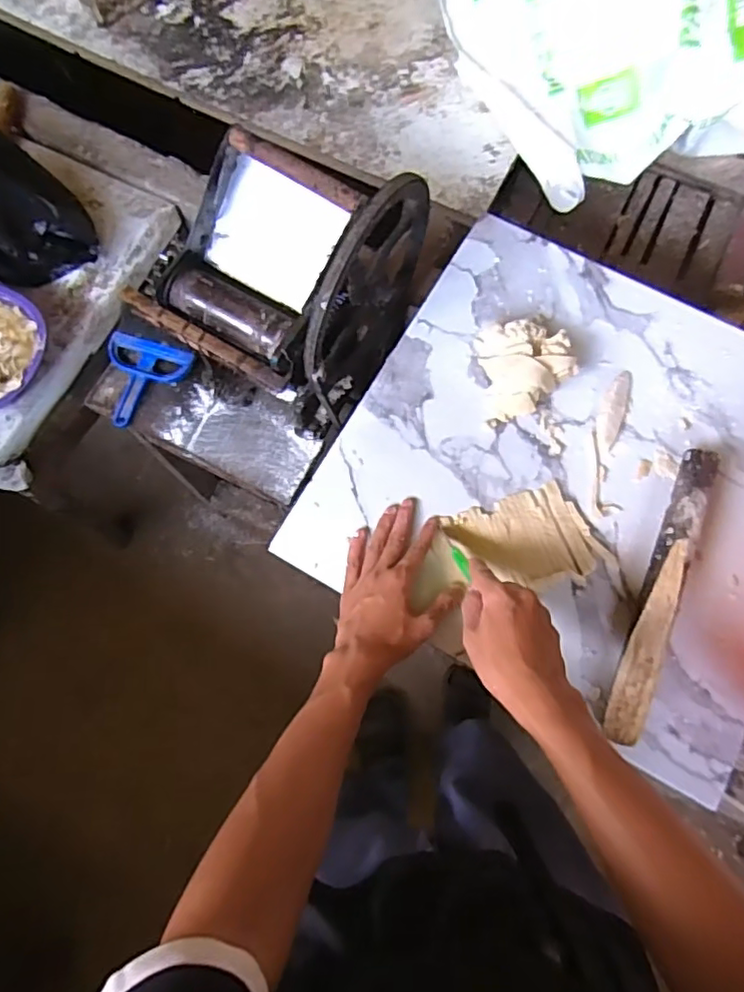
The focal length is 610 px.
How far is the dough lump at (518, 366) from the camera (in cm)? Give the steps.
Opposite edges: (515, 319), (533, 413)
True size ~ 10.7 cm
Size in pixels = sqrt((533 - 515)**2 + (413 - 319)**2) = 96 px
Distance from the camera = focal length * true size / size in pixels = 610 * 10.7 / 96 = 68.0 cm
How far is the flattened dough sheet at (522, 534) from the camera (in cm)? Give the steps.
Opposite edges: (442, 518), (603, 552)
True size ~ 17.2 cm
Size in pixels = sqrt((603 - 442)**2 + (552 - 518)**2) = 165 px
Distance from the camera = focal length * true size / size in pixels = 610 * 17.2 / 165 = 63.6 cm
